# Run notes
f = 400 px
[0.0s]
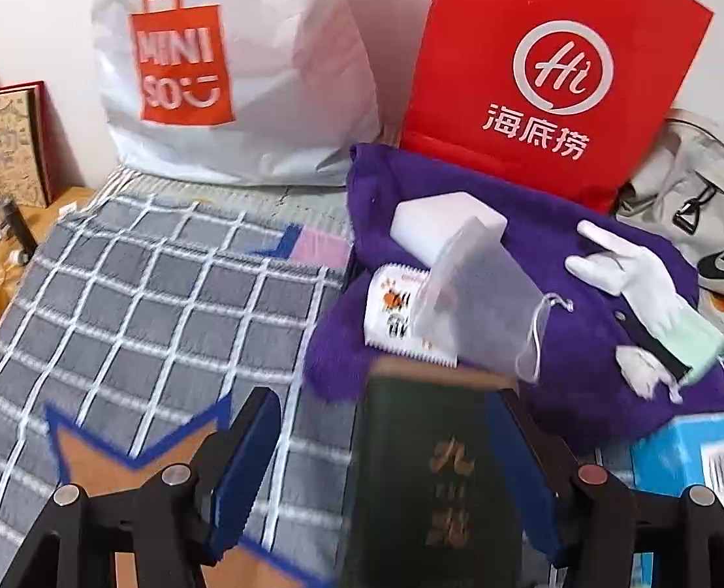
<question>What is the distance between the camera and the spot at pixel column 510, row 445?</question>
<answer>94 mm</answer>
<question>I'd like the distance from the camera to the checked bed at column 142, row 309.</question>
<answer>250 mm</answer>
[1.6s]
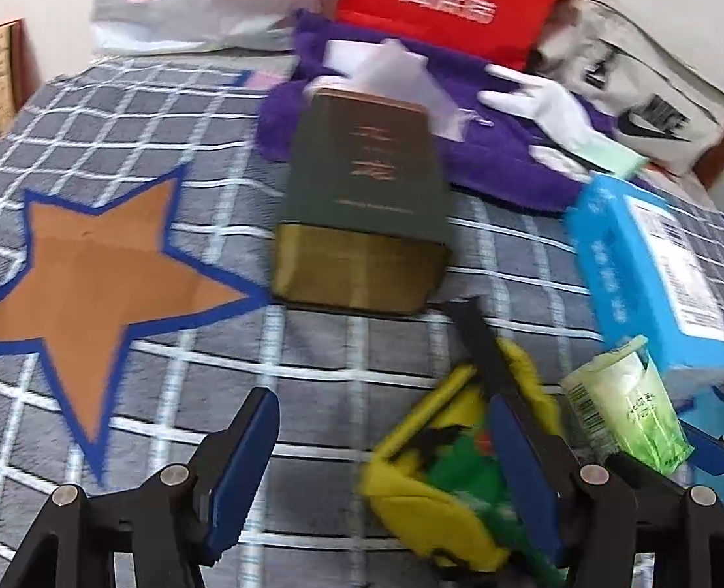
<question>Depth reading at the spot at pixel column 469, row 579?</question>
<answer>142 mm</answer>
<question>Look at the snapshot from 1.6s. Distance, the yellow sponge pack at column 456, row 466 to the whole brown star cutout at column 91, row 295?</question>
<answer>197 mm</answer>
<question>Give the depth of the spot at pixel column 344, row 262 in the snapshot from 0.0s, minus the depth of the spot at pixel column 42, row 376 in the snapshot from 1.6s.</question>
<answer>153 mm</answer>
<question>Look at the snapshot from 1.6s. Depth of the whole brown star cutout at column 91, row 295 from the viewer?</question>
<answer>179 mm</answer>
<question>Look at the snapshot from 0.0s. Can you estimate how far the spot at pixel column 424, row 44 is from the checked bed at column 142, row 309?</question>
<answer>291 mm</answer>
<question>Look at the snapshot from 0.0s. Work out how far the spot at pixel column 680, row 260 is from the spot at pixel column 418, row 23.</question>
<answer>366 mm</answer>
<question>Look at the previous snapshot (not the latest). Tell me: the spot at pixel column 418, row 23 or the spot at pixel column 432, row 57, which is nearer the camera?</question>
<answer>the spot at pixel column 432, row 57</answer>
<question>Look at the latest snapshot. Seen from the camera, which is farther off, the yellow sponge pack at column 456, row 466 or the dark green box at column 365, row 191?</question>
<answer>the dark green box</answer>
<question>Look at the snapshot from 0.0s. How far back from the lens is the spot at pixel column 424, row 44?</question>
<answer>272 mm</answer>
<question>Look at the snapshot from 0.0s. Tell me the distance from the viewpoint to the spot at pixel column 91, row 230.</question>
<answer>274 mm</answer>
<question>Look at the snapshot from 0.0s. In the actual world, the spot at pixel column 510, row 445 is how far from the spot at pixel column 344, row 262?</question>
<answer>223 mm</answer>
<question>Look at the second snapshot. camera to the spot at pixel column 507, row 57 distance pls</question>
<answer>384 mm</answer>
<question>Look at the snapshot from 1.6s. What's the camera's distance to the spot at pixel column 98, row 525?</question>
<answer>60 mm</answer>
